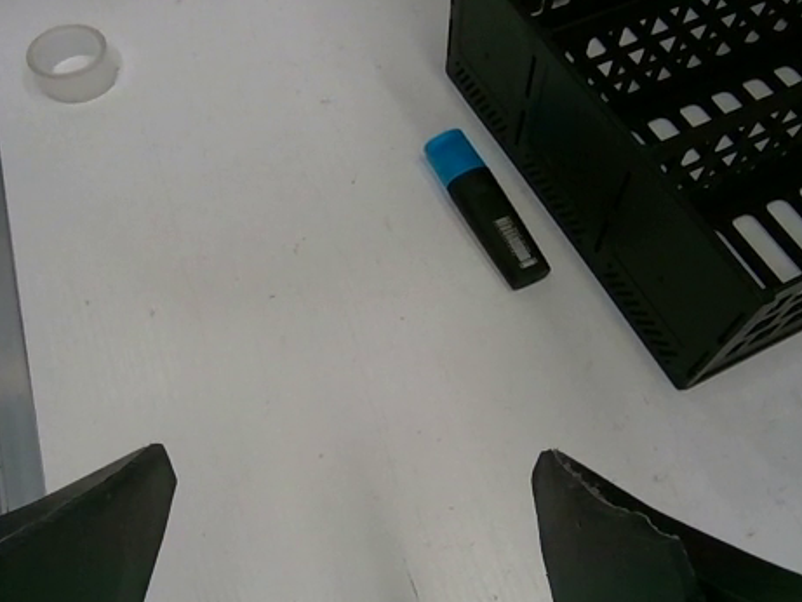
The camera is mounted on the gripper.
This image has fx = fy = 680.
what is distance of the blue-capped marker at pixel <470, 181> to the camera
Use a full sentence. The camera sees the blue-capped marker at pixel <470, 181> at a depth of 15 inches.
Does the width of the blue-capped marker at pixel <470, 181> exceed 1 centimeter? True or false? true
